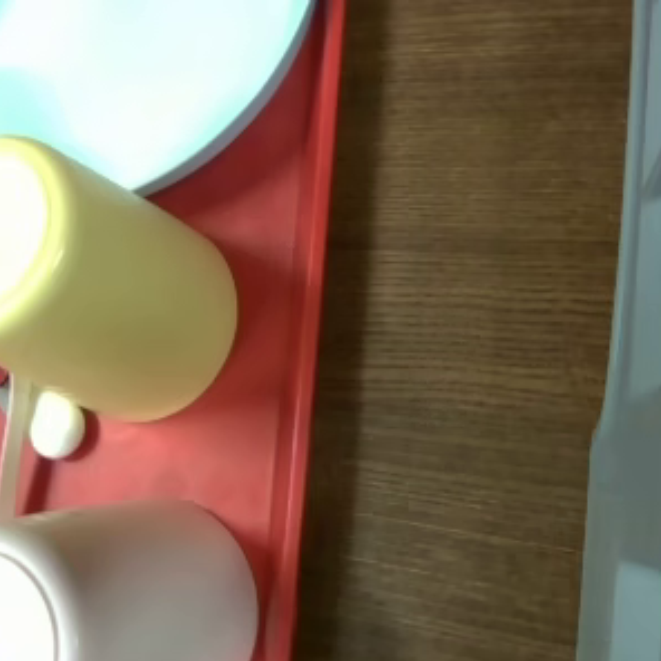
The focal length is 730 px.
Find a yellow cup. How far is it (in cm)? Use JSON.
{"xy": [61, 278], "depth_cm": 17.9}
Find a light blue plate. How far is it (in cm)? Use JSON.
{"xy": [126, 79], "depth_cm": 28.0}
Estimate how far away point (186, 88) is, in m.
0.270
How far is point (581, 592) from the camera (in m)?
0.208
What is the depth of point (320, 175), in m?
0.236
